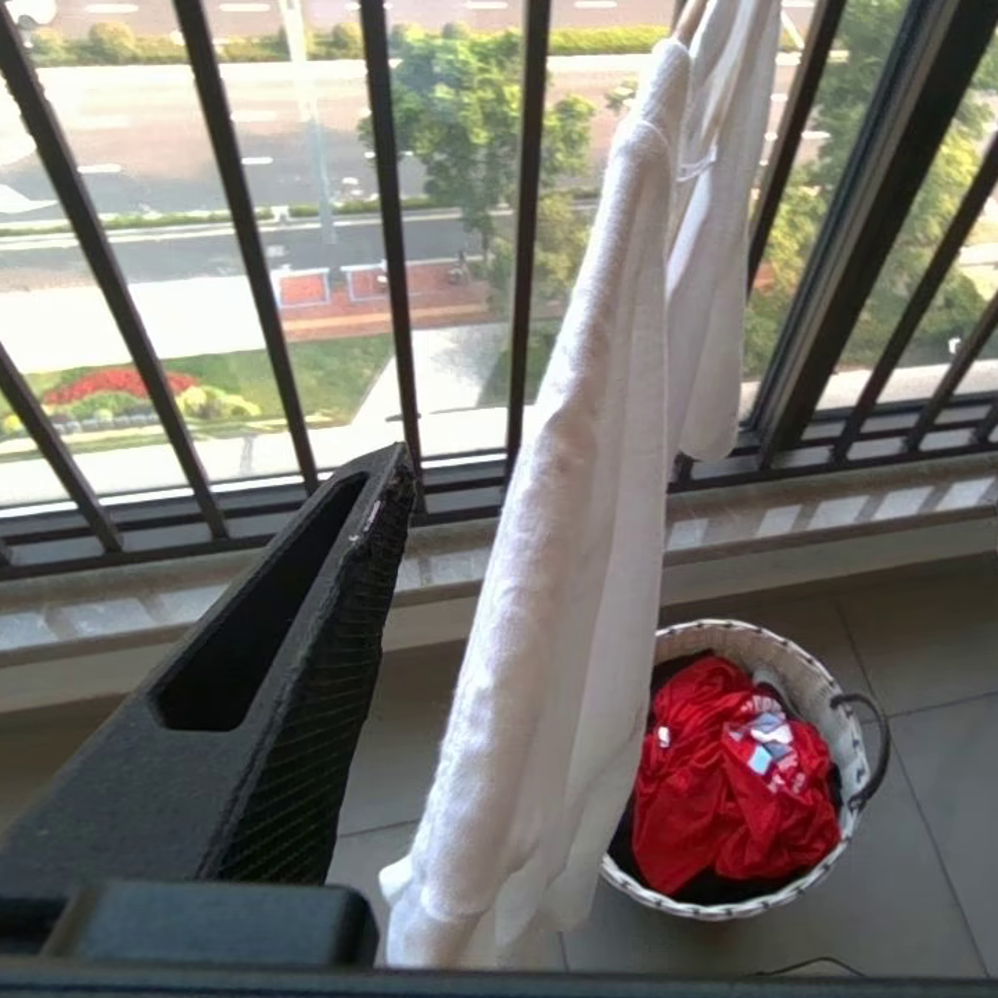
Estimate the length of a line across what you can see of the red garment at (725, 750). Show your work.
Physical size ≈ 27.6 cm
Opposite edges: (714, 657), (741, 879)
Size in the image = √((741 - 714)² + (879 - 657)²) = 224 px
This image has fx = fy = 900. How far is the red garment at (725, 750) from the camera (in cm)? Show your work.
Depth = focal length · physical size / size in the image = 900 · 27.6 / 224 = 110.9 cm
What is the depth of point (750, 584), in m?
1.472
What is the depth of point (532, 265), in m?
1.019
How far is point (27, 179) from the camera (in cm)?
81.0
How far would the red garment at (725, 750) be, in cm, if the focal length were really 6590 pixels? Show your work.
Depth = focal length · physical size / size in the image = 6590 · 27.6 / 224 = 812.0 cm
